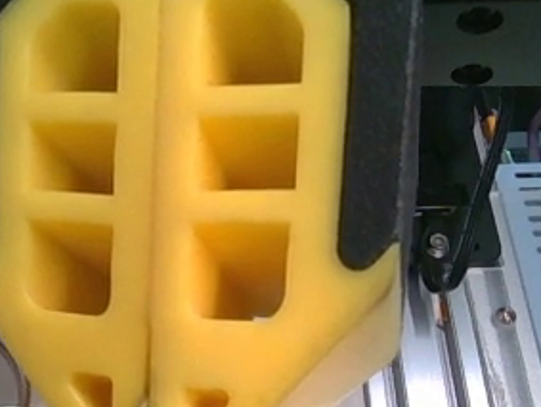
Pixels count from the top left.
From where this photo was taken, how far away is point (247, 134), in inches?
around 3 in
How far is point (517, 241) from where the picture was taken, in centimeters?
around 43 cm
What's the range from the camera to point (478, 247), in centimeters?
around 42 cm
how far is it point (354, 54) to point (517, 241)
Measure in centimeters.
around 38 cm
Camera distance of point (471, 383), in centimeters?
around 38 cm
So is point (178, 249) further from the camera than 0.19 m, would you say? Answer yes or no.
no
